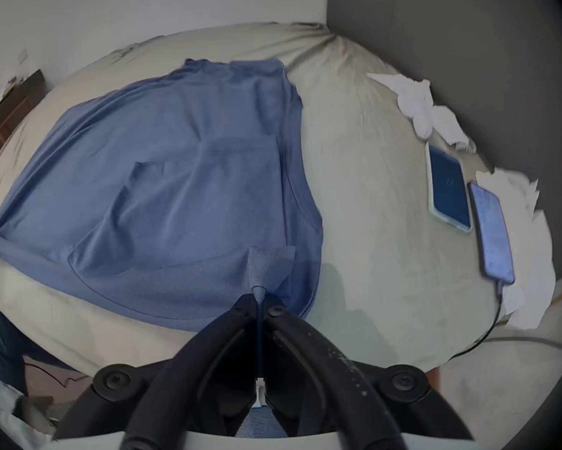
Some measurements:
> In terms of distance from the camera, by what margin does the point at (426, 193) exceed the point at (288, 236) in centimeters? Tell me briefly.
My estimate is 3.6 cm.
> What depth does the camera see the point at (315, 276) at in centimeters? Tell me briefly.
Estimated at 16.1 cm.
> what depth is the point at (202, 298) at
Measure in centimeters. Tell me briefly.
14.5 cm or so.
